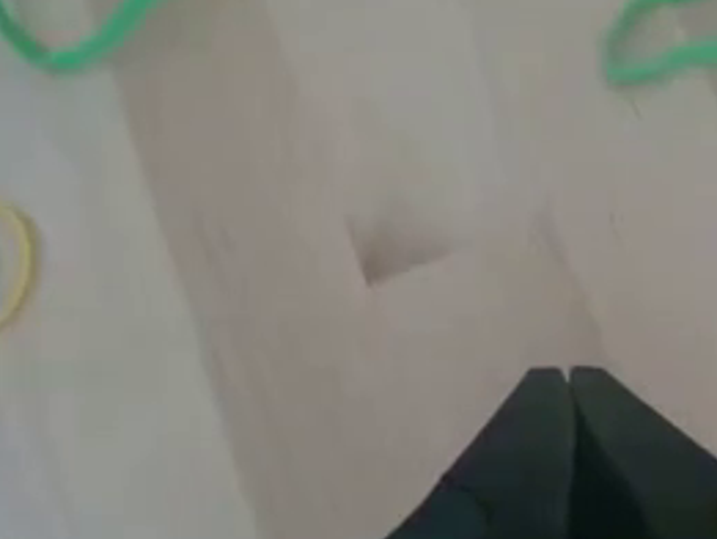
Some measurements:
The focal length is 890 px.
point (416,221) camera range	0.219 metres
measured depth of point (237,391)	0.225 metres
distance from camera to point (160,295)	0.235 metres
depth reading for point (344,262)	0.223 metres
point (399,490) z-depth	0.211 metres
